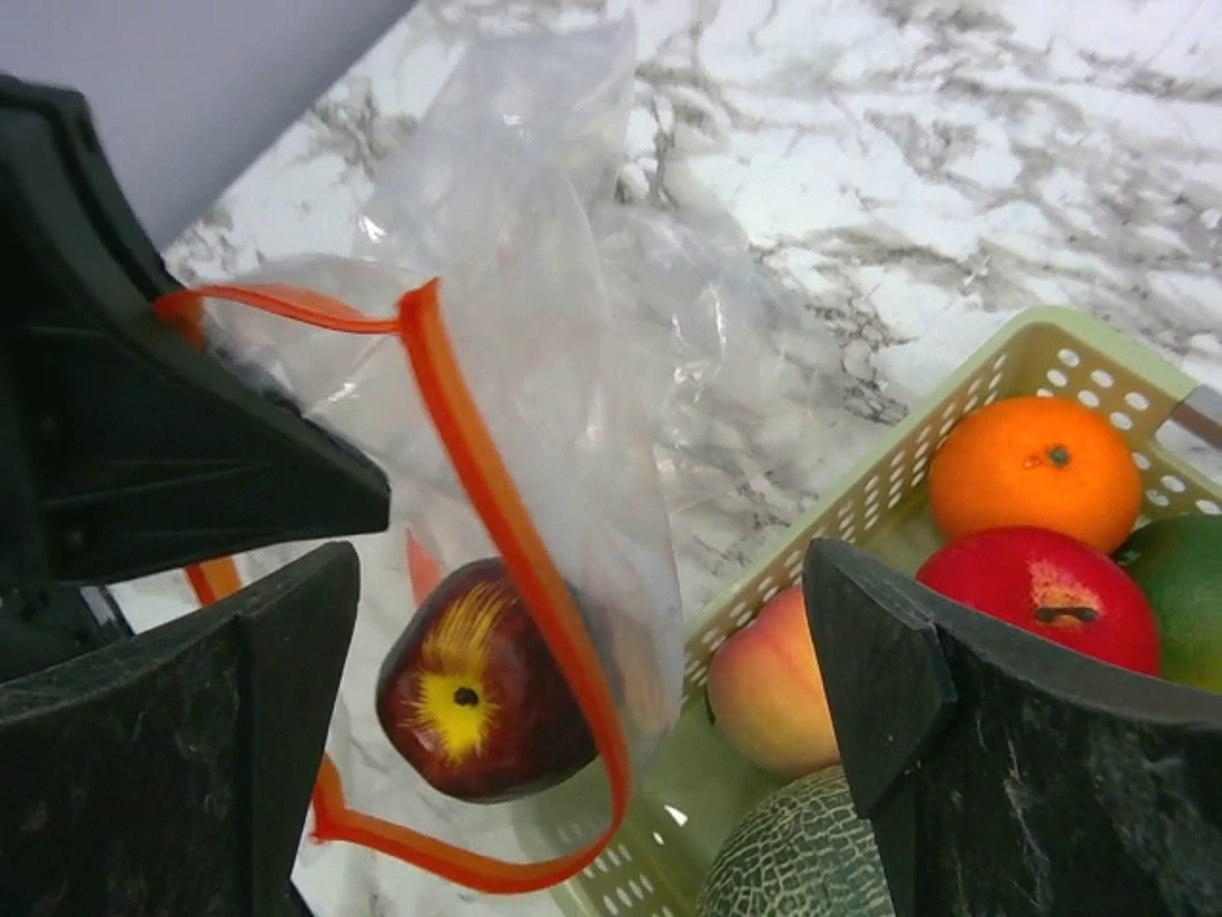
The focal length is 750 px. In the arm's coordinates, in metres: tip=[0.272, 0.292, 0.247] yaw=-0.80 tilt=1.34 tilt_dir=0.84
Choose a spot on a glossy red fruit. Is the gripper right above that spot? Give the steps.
Glossy red fruit: pixel (1033, 577)
Where the gripper would land: (712, 690)
Gap right in the picture ≈ 0.113 m
Gap up in the picture ≈ 0.021 m
Picture right, in the arm's axes = (cos(yaw), sin(yaw)) = (cos(-0.80), sin(-0.80)) = (0.697, -0.717)
Picture up, in the arm's axes = (-sin(yaw), cos(yaw)) = (0.717, 0.697)
Move = gap right * picture right + gap up * picture up = 0.113 * (0.697, -0.717) + 0.021 * (0.717, 0.697) = (0.094, -0.066) m
Goal = tip + move = (0.272, 0.292) + (0.094, -0.066) = (0.366, 0.226) m
Length of the move = sqrt(0.094^2 + (-0.066)^2) = 0.115 m
Lined up (within 0.02 m)? 0.115 >= 0.02, so no
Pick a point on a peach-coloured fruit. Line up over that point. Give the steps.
Peach-coloured fruit: pixel (770, 711)
Where the gripper would land: (712, 690)
Gap right in the picture ≈ 0.023 m
Gap up in the picture ≈ -0.010 m
Picture right, in the arm's axes = (cos(yaw), sin(yaw)) = (cos(-0.80), sin(-0.80)) = (0.697, -0.717)
Picture up, in the arm's axes = (-sin(yaw), cos(yaw)) = (0.717, 0.697)
Move = gap right * picture right + gap up * picture up = 0.023 * (0.697, -0.717) + (-0.010) * (0.717, 0.697) = (0.009, -0.023) m
Goal = tip + move = (0.272, 0.292) + (0.009, -0.023) = (0.281, 0.269) m
Length of the move = sqrt(0.009^2 + (-0.023)^2) = 0.025 m
Lined up before the move (within 0.02 m)? 0.025 >= 0.02, so no
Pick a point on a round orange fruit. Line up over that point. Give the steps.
Round orange fruit: pixel (1033, 459)
Where the gripper would land: (712, 690)
Gap right in the picture ≈ 0.130 m
Gap up in the picture ≈ 0.074 m
Picture right, in the arm's axes = (cos(yaw), sin(yaw)) = (cos(-0.80), sin(-0.80)) = (0.697, -0.717)
Picture up, in the arm's axes = (-sin(yaw), cos(yaw)) = (0.717, 0.697)
Move = gap right * picture right + gap up * picture up = 0.130 * (0.697, -0.717) + 0.074 * (0.717, 0.697) = (0.144, -0.042) m
Goal = tip + move = (0.272, 0.292) + (0.144, -0.042) = (0.416, 0.250) m
Length of the move = sqrt(0.144^2 + (-0.042)^2) = 0.150 m
Lined up before the move (within 0.02 m)? 0.150 >= 0.02, so no
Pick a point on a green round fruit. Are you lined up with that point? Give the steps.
Green round fruit: pixel (799, 854)
Where the gripper would land: (712, 690)
Gap right in the picture ≈ 0.031 m
Gap up in the picture ≈ -0.058 m
Picture right, in the arm's axes = (cos(yaw), sin(yaw)) = (cos(-0.80), sin(-0.80)) = (0.697, -0.717)
Picture up, in the arm's axes = (-sin(yaw), cos(yaw)) = (0.717, 0.697)
Move = gap right * picture right + gap up * picture up = 0.031 * (0.697, -0.717) + (-0.058) * (0.717, 0.697) = (-0.020, -0.063) m
Goal = tip + move = (0.272, 0.292) + (-0.020, -0.063) = (0.252, 0.229) m
Length of the move = sqrt((-0.020)^2 + (-0.063)^2) = 0.066 m
Lined up (within 0.02 m)? 0.066 >= 0.02, so no
